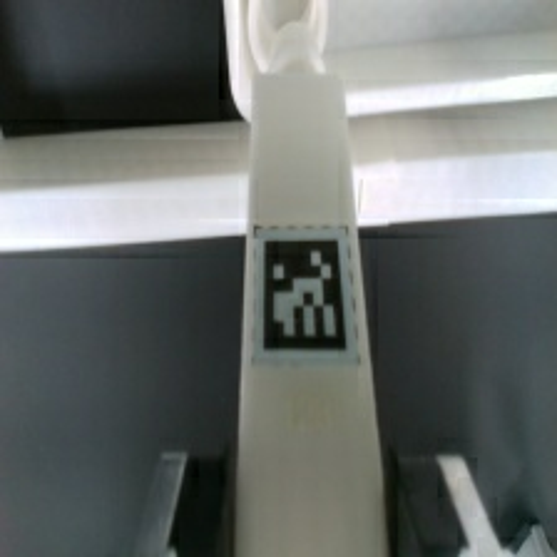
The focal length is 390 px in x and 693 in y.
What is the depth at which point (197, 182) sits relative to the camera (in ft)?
0.625

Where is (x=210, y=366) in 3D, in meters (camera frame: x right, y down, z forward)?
(-0.052, 0.037, 0.281)

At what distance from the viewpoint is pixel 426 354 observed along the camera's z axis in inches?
11.07

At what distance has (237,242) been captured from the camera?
24.1cm

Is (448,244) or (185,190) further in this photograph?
(448,244)

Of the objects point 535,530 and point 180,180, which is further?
point 535,530

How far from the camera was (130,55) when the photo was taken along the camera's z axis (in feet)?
0.647

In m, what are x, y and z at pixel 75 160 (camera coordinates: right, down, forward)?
(-0.104, -0.032, 0.199)

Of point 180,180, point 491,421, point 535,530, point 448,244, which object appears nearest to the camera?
point 180,180

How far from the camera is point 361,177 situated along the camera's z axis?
0.191 meters

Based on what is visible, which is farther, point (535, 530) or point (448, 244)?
point (535, 530)

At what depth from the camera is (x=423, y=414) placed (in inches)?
12.07

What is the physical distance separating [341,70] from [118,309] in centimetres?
16.8

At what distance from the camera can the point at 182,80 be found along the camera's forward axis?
20.2 centimetres

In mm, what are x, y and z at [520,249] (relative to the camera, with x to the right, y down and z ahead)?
(150, -9, 248)

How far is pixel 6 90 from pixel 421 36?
8.34 inches

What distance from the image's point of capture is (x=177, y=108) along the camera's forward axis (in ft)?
0.682

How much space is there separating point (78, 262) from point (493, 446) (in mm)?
322

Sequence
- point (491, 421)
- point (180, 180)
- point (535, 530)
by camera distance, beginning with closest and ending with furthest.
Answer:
point (180, 180)
point (491, 421)
point (535, 530)

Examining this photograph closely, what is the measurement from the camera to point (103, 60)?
0.198 meters

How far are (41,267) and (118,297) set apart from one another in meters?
0.046

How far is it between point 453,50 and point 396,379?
0.463 ft

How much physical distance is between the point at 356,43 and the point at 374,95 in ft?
0.070
